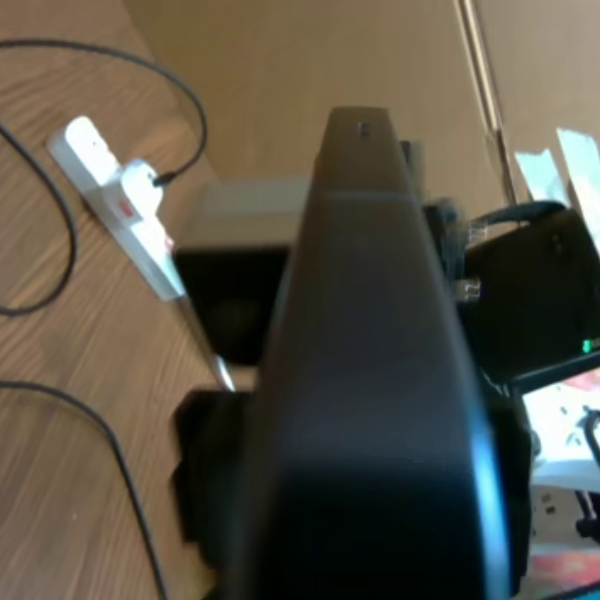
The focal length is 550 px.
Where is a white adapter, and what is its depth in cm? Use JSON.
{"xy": [119, 188], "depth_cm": 52.3}
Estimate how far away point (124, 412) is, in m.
0.494
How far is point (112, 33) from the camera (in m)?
0.704
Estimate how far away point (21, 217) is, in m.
0.445
